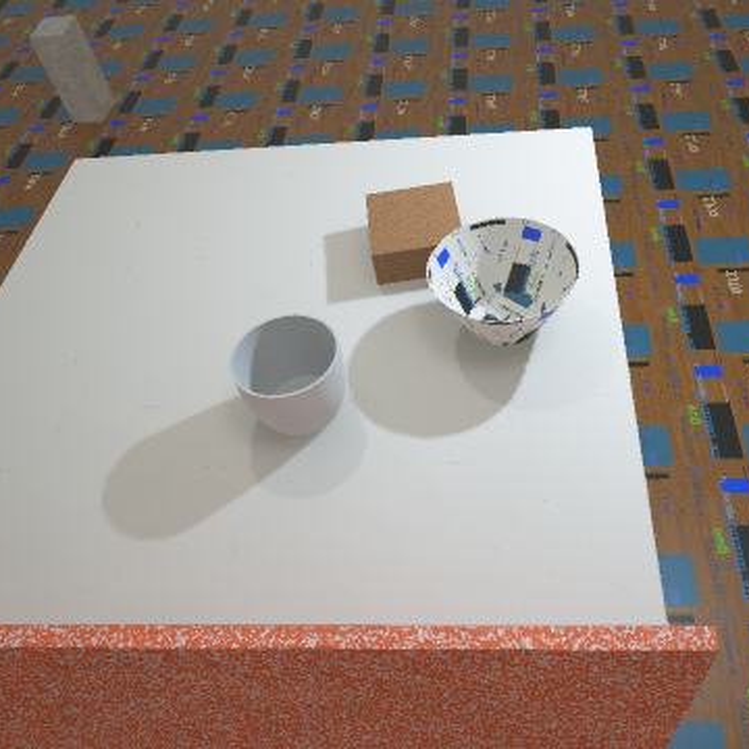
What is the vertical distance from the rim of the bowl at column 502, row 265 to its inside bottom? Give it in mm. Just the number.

100

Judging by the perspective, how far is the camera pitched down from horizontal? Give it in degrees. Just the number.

49

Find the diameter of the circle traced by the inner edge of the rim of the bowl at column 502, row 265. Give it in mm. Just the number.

204

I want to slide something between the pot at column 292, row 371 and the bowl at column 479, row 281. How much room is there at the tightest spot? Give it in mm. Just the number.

139

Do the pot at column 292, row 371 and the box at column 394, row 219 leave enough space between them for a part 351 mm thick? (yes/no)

no

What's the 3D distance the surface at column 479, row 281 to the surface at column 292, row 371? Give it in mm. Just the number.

301

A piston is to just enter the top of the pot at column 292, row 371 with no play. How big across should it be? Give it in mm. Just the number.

132

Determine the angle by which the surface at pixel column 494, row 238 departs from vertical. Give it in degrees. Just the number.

26

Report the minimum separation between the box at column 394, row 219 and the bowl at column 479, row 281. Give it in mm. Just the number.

29

